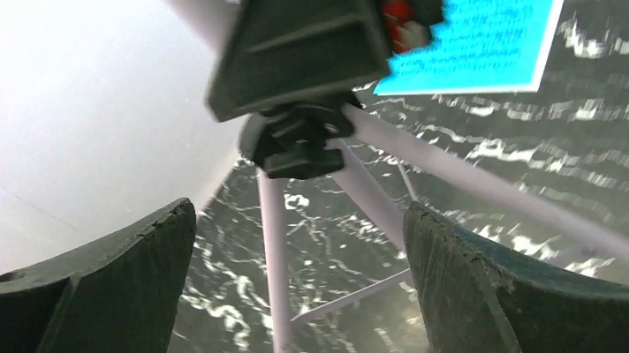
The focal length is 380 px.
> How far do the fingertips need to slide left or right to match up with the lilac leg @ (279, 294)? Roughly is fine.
left: 13 millimeters
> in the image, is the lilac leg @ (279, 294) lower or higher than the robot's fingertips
lower
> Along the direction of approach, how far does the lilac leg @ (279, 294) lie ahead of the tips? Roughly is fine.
roughly 6 millimeters
